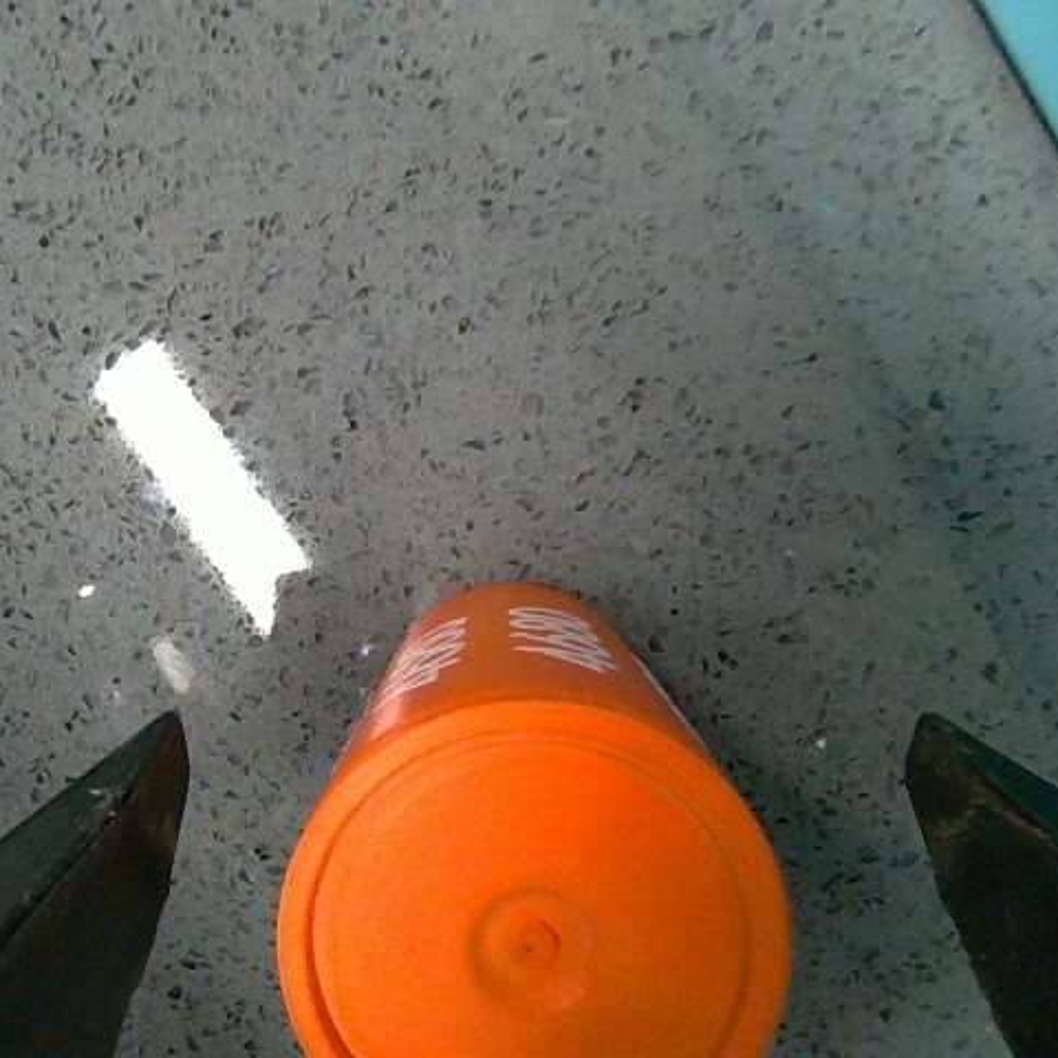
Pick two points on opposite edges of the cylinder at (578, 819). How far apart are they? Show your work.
Physical size ≈ 3.9 cm
Endpoints: (309, 819), (757, 819)
Apparent size = 757 - 309 = 448 px
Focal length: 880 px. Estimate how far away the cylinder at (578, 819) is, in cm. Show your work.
Depth = focal length · physical size / apparent size = 880 · 3.9 / 448 = 7.7 cm
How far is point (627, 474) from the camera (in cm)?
15.2
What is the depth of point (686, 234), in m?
0.149
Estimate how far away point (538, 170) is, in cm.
14.9
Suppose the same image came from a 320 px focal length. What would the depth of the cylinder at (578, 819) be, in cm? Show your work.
Depth = focal length · physical size / apparent size = 320 · 3.9 / 448 = 2.8 cm
